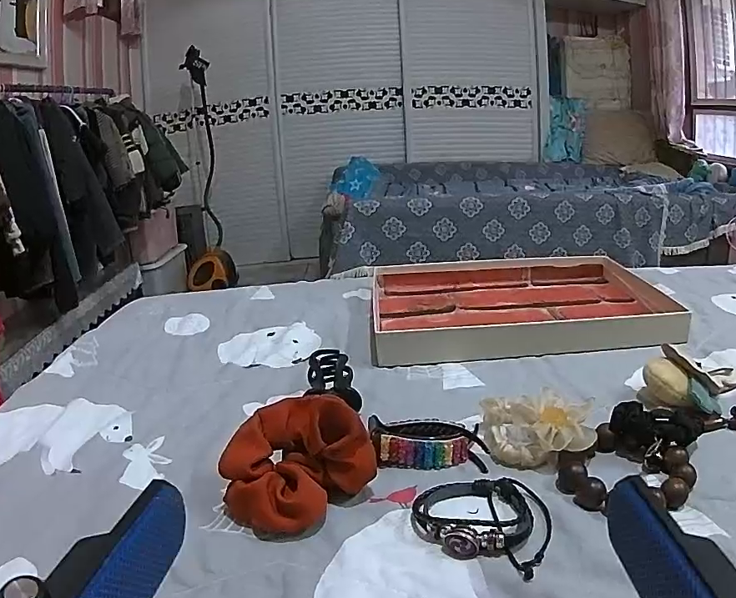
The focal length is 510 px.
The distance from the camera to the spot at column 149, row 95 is 344.1 cm.
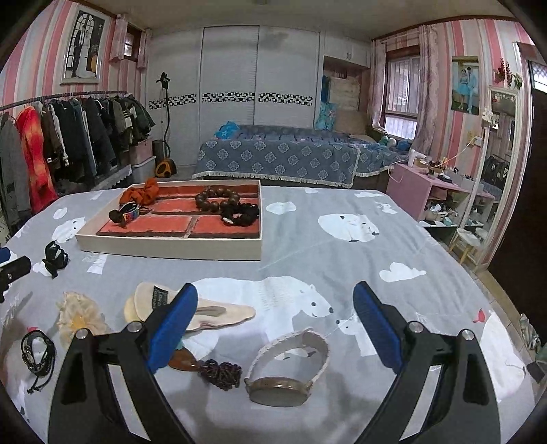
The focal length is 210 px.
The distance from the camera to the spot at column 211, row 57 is 250.3 cm.
